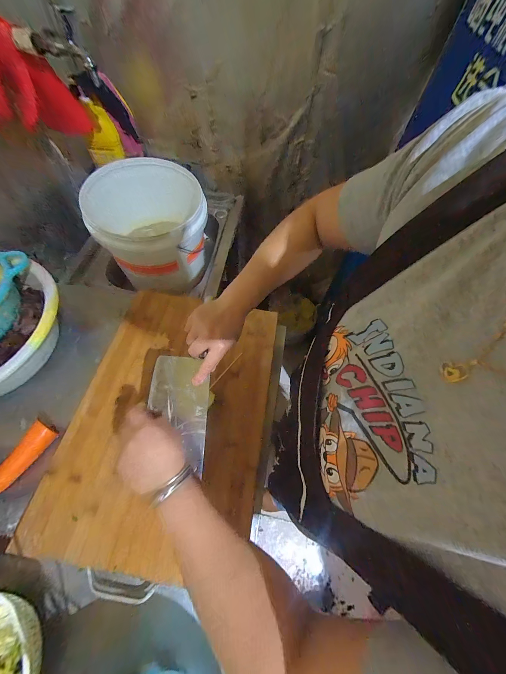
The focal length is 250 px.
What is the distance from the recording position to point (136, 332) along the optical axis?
1.822 ft

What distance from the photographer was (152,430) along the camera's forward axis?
0.305 metres

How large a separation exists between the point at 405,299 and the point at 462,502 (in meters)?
0.129

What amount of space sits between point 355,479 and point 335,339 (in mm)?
117

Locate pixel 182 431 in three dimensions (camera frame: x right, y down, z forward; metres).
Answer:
(-0.110, 0.147, 0.379)

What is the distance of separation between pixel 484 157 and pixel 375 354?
0.151 m

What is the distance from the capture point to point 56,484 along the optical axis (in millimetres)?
410

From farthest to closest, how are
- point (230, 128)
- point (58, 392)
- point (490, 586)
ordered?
point (230, 128) → point (58, 392) → point (490, 586)

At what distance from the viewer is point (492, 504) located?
123 mm

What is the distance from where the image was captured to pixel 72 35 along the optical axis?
1.905 ft

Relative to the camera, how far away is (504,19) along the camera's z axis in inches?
15.24

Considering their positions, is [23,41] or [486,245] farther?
[23,41]

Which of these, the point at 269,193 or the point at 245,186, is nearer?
the point at 269,193

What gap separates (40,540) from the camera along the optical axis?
14.73 inches

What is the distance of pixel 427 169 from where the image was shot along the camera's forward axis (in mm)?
196

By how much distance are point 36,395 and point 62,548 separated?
0.980 ft

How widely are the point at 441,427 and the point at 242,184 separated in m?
1.259

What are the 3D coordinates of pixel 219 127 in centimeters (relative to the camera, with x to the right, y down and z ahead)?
(-13.8, -85.6, 99.7)

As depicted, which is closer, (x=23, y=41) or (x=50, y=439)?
(x=50, y=439)

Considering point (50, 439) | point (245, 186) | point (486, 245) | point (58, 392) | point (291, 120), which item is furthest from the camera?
point (245, 186)

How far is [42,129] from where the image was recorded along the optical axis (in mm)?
766

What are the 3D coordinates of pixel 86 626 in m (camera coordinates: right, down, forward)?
(-0.260, 0.452, 0.383)

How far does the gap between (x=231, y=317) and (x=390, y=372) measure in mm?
252
